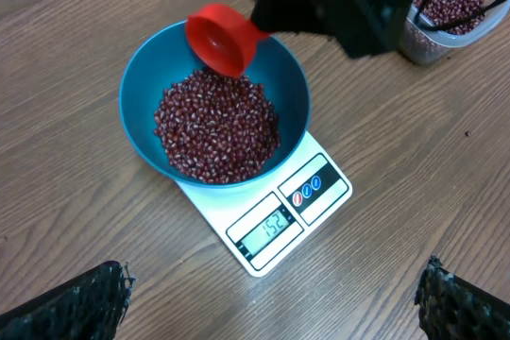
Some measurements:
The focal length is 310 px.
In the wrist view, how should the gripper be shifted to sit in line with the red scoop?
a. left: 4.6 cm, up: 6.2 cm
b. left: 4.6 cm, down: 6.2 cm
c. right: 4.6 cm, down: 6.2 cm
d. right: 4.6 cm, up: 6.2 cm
a
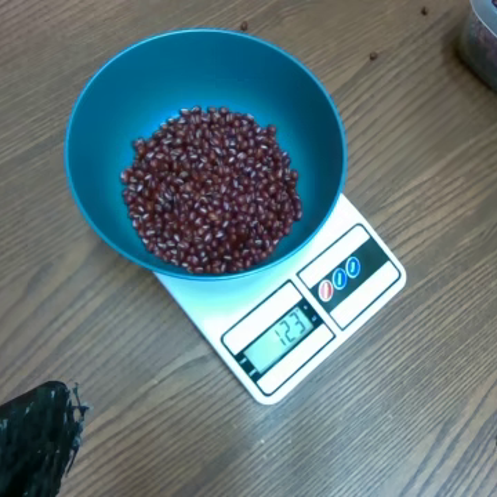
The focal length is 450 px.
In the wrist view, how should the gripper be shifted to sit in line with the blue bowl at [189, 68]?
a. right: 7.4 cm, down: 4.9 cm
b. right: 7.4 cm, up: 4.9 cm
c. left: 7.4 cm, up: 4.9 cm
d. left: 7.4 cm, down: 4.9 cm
c
